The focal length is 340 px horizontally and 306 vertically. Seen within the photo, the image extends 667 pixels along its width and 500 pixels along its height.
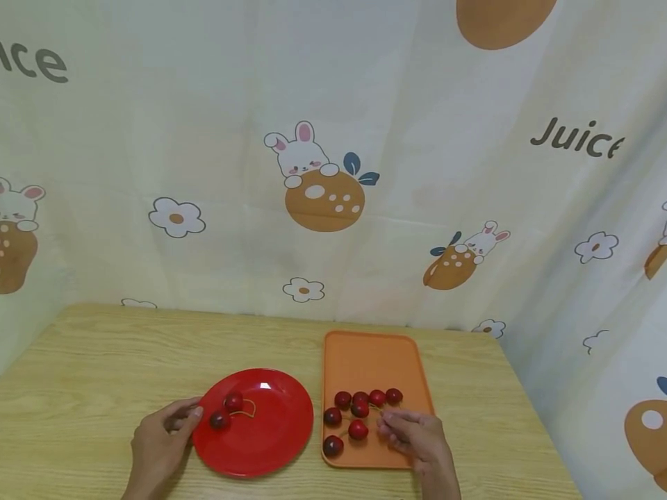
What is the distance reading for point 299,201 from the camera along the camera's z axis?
0.570 meters

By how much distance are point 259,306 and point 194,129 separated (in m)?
0.441

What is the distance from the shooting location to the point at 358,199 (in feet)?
1.882

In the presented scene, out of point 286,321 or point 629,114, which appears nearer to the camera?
point 629,114

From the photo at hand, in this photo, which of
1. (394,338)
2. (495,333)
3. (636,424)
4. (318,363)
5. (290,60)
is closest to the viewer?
(290,60)

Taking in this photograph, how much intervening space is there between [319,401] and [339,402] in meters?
0.037

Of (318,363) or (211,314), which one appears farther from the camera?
(211,314)

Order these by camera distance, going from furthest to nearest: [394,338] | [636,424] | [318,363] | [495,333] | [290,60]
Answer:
[495,333], [394,338], [318,363], [636,424], [290,60]

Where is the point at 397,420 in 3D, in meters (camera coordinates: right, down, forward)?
(0.107, 0.315, 0.561)

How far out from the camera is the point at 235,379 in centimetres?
58.4

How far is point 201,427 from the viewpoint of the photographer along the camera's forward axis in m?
0.566

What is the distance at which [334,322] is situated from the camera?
2.742 feet

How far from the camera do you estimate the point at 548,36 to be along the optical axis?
43.8cm

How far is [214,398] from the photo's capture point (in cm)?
58.8

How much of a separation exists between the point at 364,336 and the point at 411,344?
0.113 metres

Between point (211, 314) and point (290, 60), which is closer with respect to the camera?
point (290, 60)

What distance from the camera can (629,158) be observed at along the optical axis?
586mm

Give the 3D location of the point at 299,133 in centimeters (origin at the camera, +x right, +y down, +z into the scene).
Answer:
(-4.9, -18.6, 49.6)

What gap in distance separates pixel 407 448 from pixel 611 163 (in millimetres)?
664

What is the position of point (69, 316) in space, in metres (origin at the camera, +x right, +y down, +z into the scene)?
(-0.541, 0.151, 0.731)

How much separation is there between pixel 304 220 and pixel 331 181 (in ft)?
0.307

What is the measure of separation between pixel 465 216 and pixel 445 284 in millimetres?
198

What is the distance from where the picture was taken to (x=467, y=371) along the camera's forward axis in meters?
0.747
